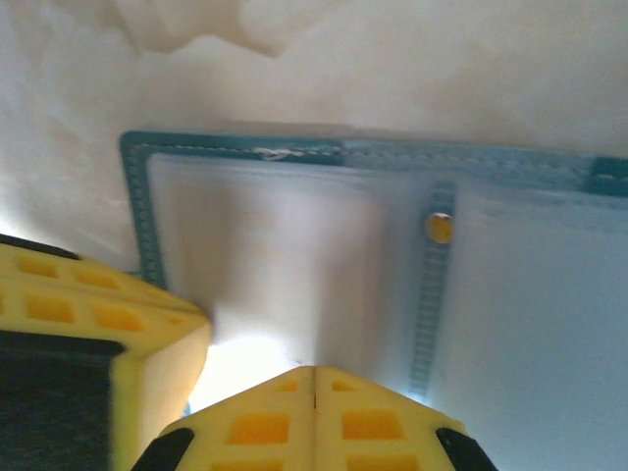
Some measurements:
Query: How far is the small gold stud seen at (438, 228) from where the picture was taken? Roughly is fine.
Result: 79 mm.
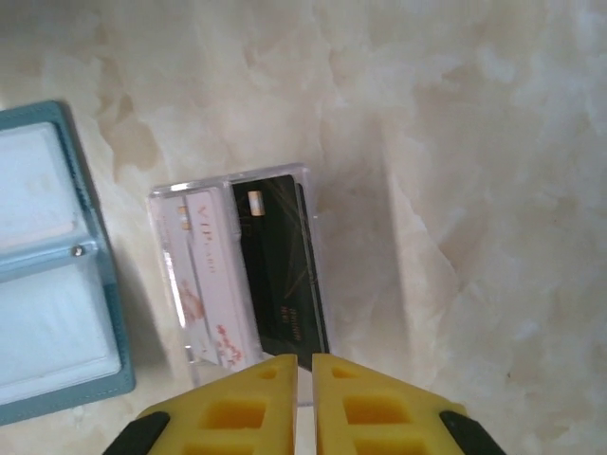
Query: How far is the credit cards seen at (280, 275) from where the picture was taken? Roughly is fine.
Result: 162 mm.
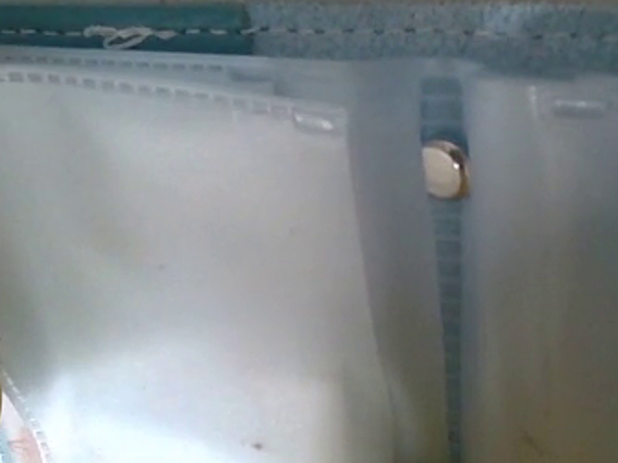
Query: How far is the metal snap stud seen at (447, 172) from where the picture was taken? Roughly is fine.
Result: 70 mm.
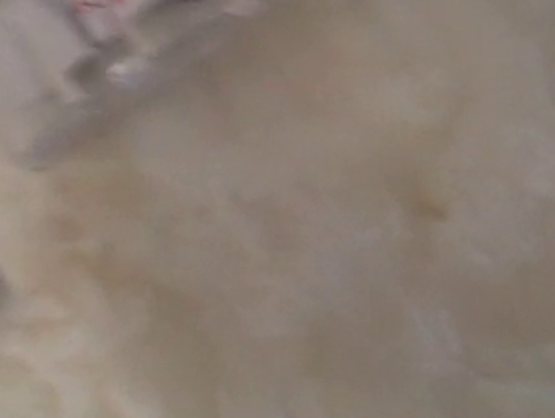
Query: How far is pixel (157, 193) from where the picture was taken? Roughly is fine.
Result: 185 mm.
